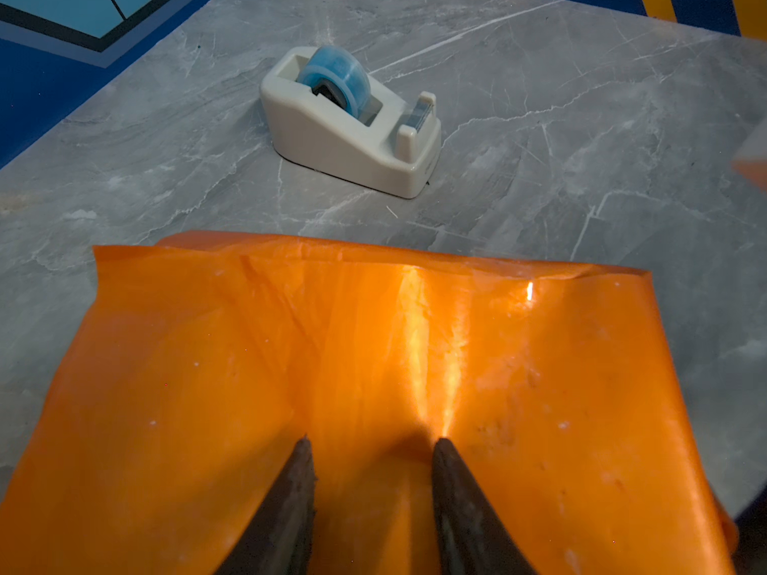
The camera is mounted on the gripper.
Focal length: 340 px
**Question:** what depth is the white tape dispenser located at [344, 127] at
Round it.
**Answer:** The white tape dispenser located at [344, 127] appears at a camera distance of 8 in.

